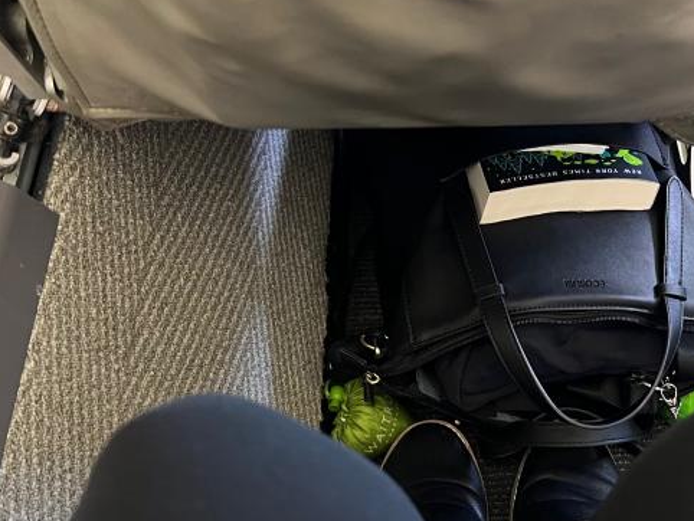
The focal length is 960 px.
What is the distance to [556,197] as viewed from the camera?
2.84 feet

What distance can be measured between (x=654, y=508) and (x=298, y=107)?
333 millimetres

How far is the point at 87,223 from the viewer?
77 cm

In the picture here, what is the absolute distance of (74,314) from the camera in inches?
29.3

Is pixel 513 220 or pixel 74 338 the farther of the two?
pixel 513 220

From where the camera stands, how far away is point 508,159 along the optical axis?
88cm

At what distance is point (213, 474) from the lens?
52 centimetres

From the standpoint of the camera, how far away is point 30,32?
638mm

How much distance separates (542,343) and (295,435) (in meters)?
0.35

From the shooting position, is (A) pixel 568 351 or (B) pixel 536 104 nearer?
(B) pixel 536 104

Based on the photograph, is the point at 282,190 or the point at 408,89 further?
the point at 282,190

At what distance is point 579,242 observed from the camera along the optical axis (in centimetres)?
85

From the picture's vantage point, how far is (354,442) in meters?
1.01

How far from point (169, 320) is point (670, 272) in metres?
0.44

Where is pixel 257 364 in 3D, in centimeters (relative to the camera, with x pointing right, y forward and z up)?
(-8, 90, -10)

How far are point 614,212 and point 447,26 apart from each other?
0.40 metres

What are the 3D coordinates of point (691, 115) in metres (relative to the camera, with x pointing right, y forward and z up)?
(0.25, 0.67, 0.10)

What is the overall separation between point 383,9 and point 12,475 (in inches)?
16.0

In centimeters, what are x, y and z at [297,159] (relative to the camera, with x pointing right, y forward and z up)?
(-5, 106, 11)

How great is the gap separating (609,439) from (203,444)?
51 centimetres

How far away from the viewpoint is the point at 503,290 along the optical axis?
2.76ft

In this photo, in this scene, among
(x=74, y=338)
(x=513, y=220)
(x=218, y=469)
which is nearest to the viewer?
(x=218, y=469)

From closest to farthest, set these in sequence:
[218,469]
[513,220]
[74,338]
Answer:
[218,469] < [74,338] < [513,220]
